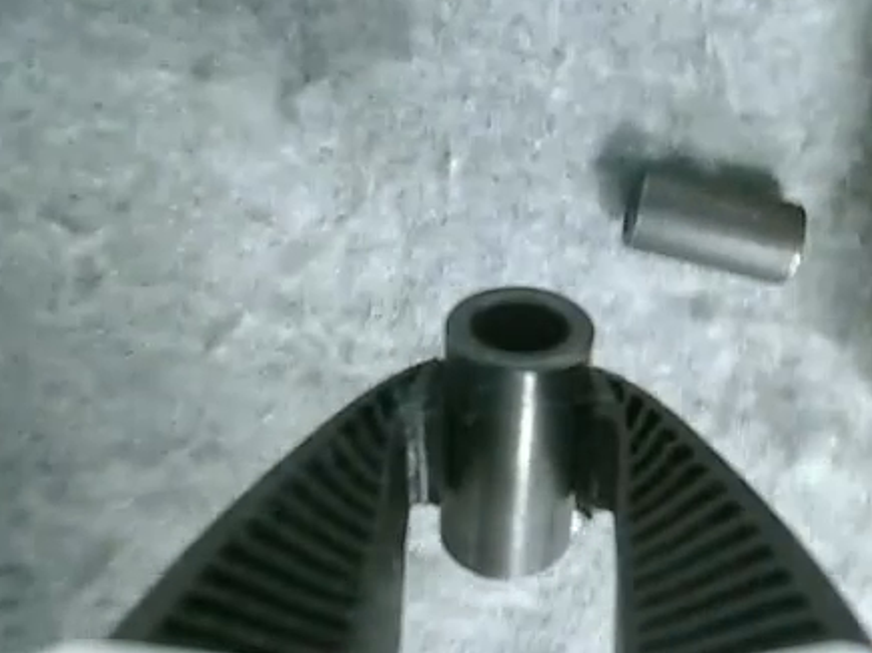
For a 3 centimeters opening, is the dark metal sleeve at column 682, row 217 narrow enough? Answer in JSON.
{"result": true}

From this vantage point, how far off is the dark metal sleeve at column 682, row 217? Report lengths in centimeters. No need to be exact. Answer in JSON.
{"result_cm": 18}

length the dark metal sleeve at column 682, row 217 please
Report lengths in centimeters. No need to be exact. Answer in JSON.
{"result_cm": 4}

